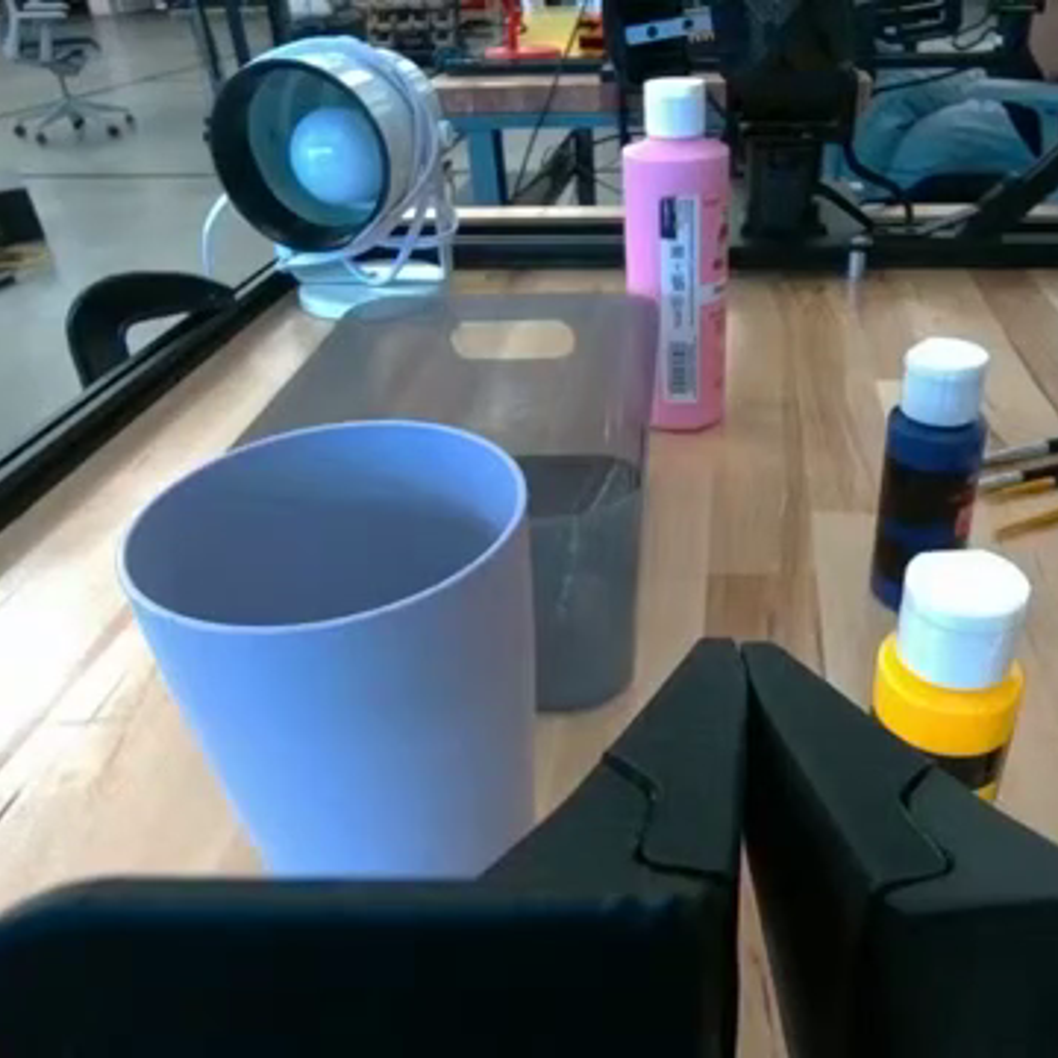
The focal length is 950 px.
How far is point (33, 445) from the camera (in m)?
0.468
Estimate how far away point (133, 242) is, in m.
3.777
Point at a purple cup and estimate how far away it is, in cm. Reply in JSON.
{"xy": [342, 662], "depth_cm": 16.1}
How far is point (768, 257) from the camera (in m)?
0.713
